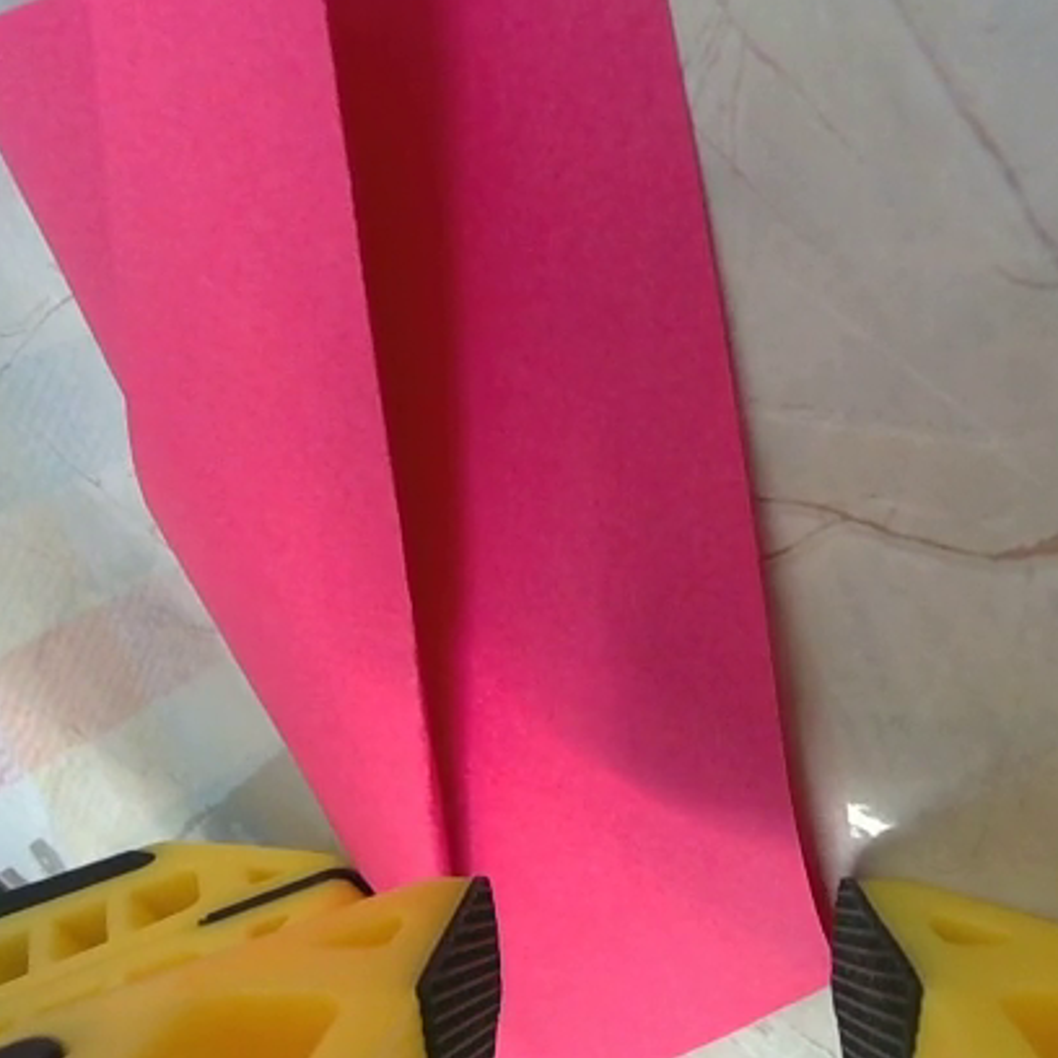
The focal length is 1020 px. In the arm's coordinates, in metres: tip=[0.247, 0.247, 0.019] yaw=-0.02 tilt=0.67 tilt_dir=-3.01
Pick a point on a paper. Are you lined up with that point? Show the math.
Paper: pixel (571, 499)
Going straight down, the gripper lands at: (722, 864)
Gap right in the picture ≈ -0.015 m
Gap up in the picture ≈ 0.036 m
Picture right, in the arm's axes = (cos(yaw), sin(yaw)) = (cos(-0.02), sin(-0.02)) = (1.000, -0.020)
Picture up, in the arm's axes = (-sin(yaw), cos(yaw)) = (0.020, 1.000)
Move = gap right · picture right + gap up · picture up = -0.015 · (1.000, -0.020) + 0.036 · (0.020, 1.000) = (-0.014, 0.036) m
Goal = tip + move = (0.247, 0.247) + (-0.014, 0.036) = (0.233, 0.283) m
Length of the move = √((-0.014)² + 0.036²) = 0.039 m
Lined up (within 0.02 m)? 0.039 ≥ 0.02, so no
